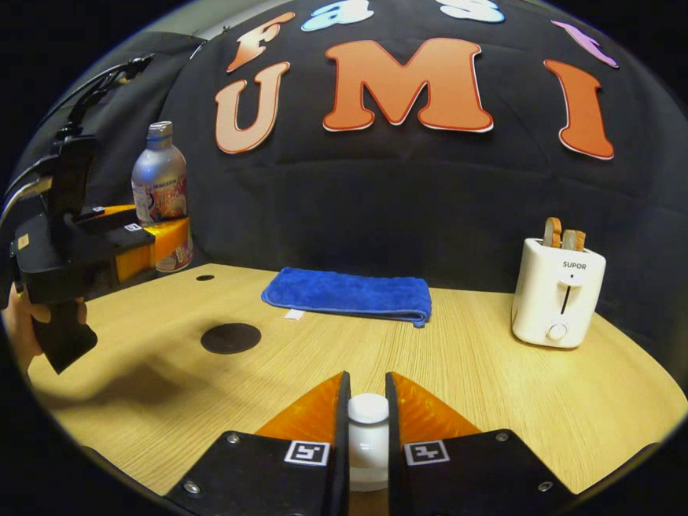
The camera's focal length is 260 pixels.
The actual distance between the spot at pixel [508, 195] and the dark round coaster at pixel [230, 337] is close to 57.4 cm.
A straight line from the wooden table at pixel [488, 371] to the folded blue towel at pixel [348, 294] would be 31.1 cm long.
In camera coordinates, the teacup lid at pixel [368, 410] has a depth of 10.2 cm.
